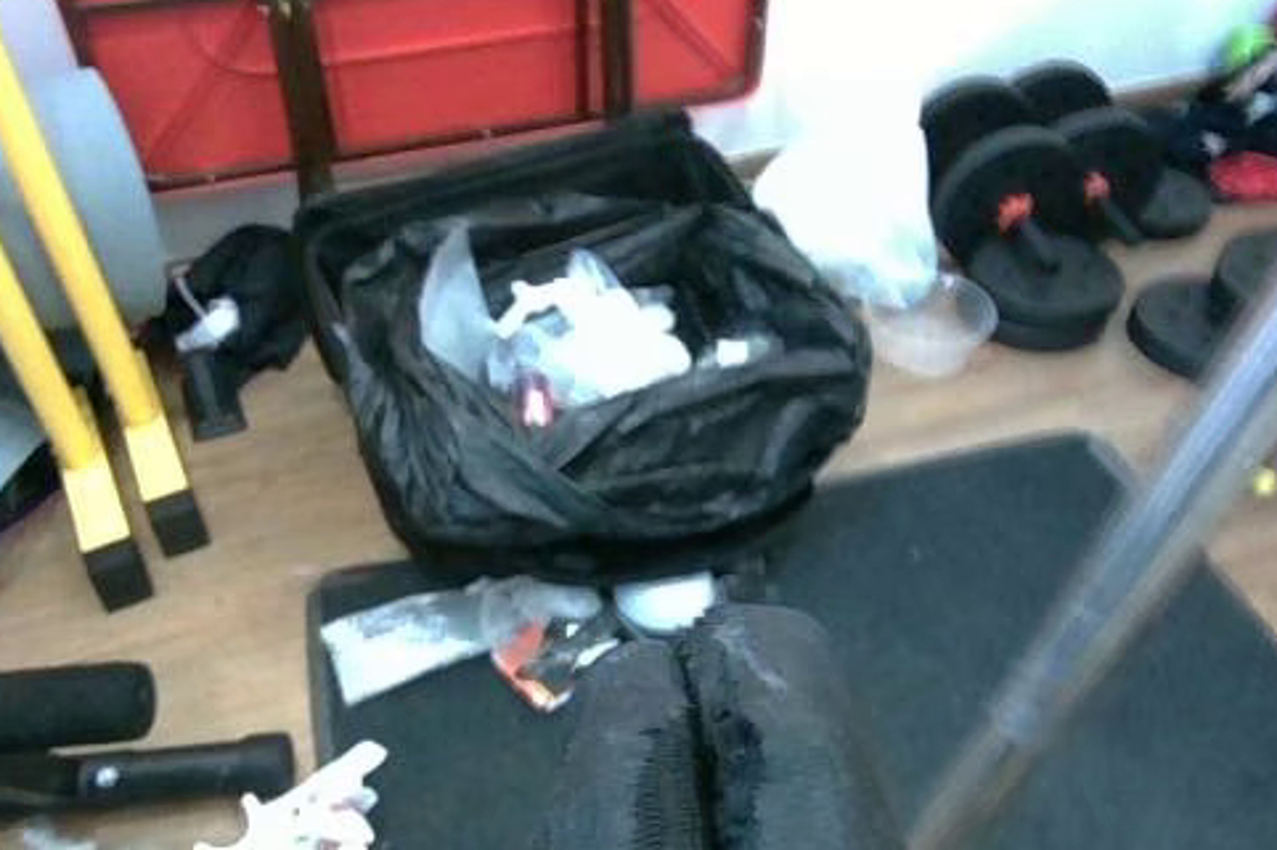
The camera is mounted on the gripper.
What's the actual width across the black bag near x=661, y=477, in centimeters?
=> approximately 46.2 cm
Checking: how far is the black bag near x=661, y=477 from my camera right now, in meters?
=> approximately 0.948 m
